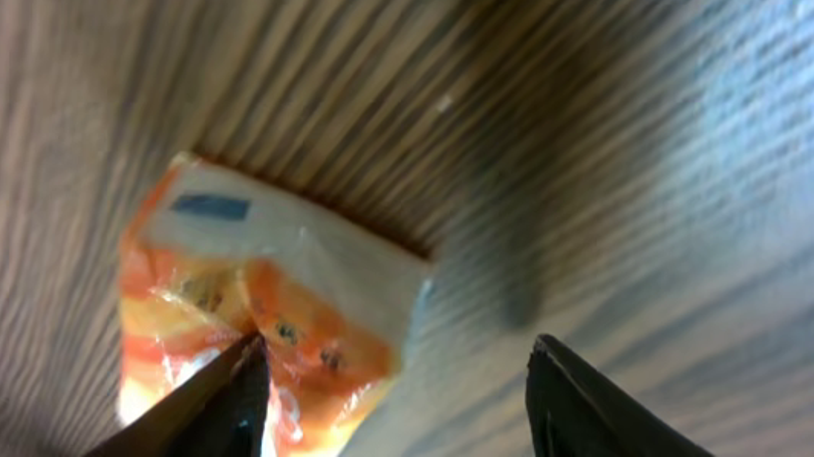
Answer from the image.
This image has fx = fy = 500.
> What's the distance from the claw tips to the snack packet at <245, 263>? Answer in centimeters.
Looks like 3.5 centimeters.
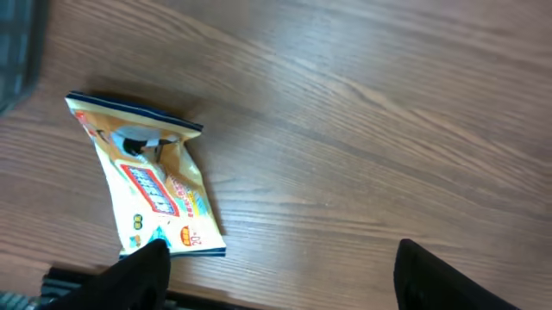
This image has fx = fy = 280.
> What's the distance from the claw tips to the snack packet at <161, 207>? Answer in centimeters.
Looks like 28.3 centimeters.
